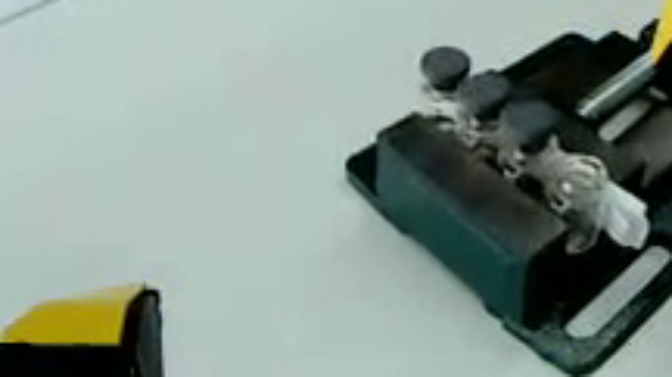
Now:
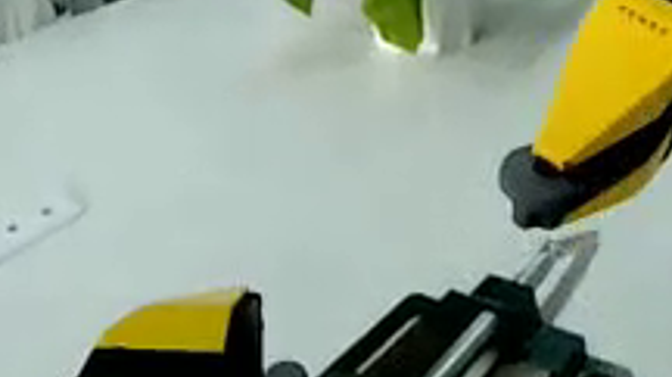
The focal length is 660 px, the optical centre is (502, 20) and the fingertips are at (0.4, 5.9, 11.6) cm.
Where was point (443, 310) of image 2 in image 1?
[602, 48]
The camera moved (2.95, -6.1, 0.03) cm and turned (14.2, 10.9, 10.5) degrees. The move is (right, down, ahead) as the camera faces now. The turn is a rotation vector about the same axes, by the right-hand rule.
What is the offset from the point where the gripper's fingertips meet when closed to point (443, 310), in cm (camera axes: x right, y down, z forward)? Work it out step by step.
Match in image 1: (602, 48)
Lens distortion: too large to triangulate
Depth by eye ≈ 31.7 cm
Right of the camera ≈ -3.1 cm
Down from the camera ≈ 15.0 cm
From the fingertips = (right, down, depth) - fingertips = (-3.1, 15.0, 31.7) - (0.4, 5.9, 11.6) = (-3.5, 9.1, 20.1) cm
Between the fingers? no
